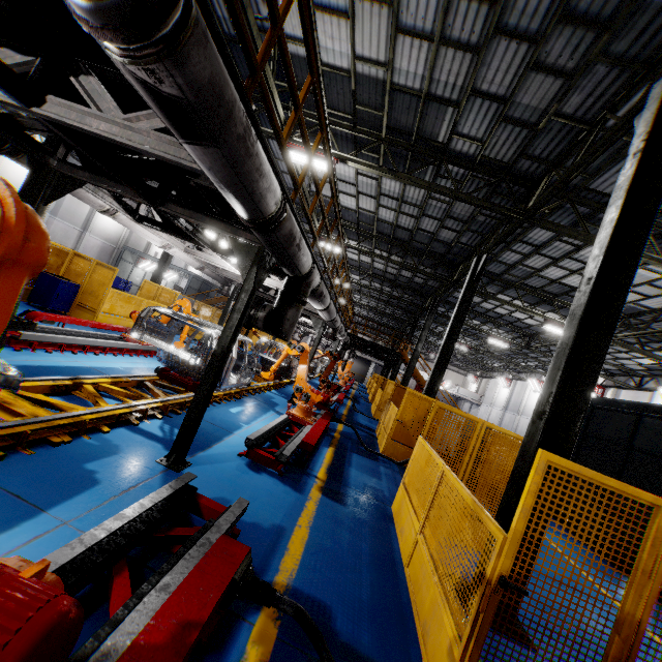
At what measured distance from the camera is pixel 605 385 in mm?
25641

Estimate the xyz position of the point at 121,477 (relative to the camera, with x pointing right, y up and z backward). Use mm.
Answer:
(-2509, -1753, -3965)

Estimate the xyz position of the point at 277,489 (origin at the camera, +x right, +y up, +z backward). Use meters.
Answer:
(-0.85, -2.53, -5.28)

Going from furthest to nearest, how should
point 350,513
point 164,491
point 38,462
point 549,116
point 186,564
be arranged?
point 549,116 → point 350,513 → point 38,462 → point 164,491 → point 186,564

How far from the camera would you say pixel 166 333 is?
8.20 m

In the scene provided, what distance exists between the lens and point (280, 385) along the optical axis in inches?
613

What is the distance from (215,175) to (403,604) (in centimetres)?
479

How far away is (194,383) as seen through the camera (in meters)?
7.86

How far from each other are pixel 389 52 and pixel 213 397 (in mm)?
9116

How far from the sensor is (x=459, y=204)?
12125 millimetres

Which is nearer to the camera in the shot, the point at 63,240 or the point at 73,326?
the point at 73,326

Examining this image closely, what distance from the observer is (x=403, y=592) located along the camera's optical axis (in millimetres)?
3996

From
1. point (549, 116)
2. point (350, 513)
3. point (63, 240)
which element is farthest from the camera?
point (63, 240)

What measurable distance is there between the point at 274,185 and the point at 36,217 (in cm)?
206

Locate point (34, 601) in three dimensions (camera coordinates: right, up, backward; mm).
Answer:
(-927, -846, -1035)

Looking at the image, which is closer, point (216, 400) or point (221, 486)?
point (221, 486)

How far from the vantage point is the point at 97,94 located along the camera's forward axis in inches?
126

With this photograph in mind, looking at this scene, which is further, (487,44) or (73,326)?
(73,326)

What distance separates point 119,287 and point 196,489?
35.0 meters

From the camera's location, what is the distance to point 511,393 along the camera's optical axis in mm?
40250

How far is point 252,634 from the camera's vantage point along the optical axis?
265cm

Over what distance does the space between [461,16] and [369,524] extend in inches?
368

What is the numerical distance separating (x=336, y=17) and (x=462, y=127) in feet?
13.1
